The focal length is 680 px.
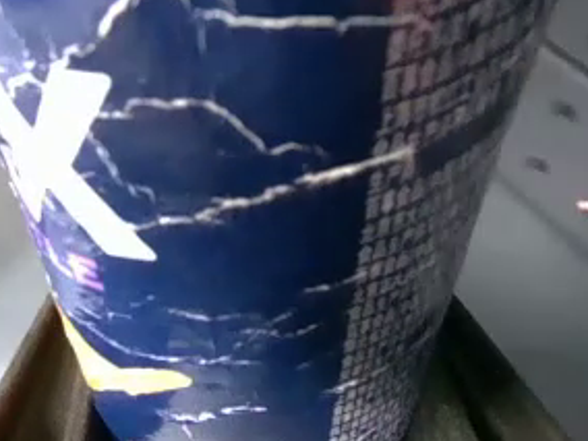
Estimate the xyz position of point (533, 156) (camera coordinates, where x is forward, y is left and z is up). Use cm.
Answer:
(25.0, -8.1, 2.1)

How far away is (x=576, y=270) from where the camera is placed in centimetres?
24.4

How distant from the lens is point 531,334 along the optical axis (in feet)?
0.745

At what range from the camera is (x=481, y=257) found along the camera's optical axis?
0.246 meters

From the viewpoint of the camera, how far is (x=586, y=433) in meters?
0.207

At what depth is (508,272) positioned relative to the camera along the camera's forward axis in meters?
0.242

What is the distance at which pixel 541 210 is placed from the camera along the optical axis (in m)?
0.255

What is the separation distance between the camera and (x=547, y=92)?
0.772ft

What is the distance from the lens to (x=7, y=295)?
0.730 feet

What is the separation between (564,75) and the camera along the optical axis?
0.228 metres
